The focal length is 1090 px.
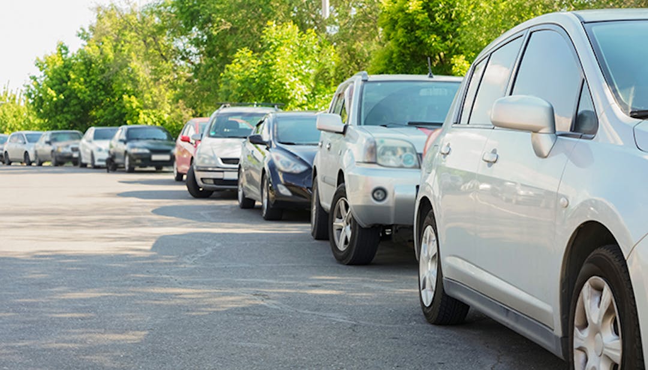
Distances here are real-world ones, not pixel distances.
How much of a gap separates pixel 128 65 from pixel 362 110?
51496mm

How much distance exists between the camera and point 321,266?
9.88 m

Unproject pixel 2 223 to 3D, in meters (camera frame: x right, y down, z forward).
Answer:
(-4.41, 0.53, 14.98)

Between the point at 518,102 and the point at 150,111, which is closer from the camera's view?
the point at 518,102

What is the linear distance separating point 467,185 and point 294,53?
2409 centimetres

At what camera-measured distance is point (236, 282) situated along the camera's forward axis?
349 inches

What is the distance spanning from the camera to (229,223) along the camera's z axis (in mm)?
14594

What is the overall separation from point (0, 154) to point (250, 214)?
159 feet

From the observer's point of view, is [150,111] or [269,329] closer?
[269,329]

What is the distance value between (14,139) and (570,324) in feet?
175

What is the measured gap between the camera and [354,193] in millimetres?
9461

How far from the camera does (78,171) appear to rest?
123 ft

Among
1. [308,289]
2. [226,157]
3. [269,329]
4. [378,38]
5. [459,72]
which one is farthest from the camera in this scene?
[378,38]

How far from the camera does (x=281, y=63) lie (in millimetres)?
28812

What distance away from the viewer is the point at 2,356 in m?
5.91

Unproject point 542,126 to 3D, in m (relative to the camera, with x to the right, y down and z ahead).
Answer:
(0.95, -0.25, 4.75)

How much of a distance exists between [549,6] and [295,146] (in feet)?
27.6

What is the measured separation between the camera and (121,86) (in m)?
65.1

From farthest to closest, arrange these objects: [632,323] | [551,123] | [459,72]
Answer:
[459,72] → [551,123] → [632,323]

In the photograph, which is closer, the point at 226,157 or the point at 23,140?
the point at 226,157

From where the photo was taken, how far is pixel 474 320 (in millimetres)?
7062

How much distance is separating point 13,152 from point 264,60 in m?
28.7

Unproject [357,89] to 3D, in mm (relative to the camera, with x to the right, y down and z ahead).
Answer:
(337, -954, 10859)
